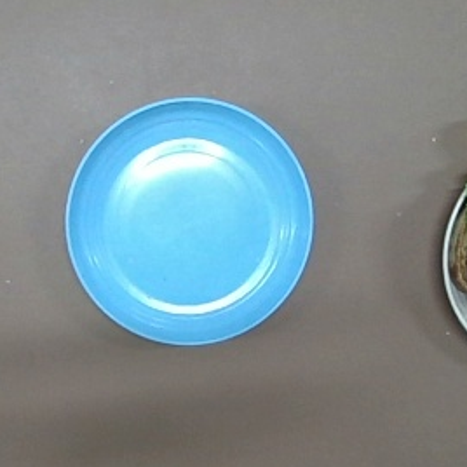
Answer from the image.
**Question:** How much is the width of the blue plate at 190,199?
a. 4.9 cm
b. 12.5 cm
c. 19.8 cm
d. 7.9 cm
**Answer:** c

